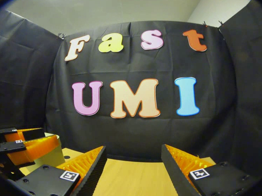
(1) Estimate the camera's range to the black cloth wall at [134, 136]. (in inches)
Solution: 31.1 inches
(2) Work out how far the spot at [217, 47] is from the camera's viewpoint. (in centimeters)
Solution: 71.8 centimeters
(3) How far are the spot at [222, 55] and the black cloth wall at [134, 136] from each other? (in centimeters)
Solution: 106.0 centimeters
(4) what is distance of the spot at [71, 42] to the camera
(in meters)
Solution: 1.068 meters
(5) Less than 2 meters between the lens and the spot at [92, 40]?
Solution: Yes
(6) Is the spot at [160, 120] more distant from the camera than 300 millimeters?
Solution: Yes
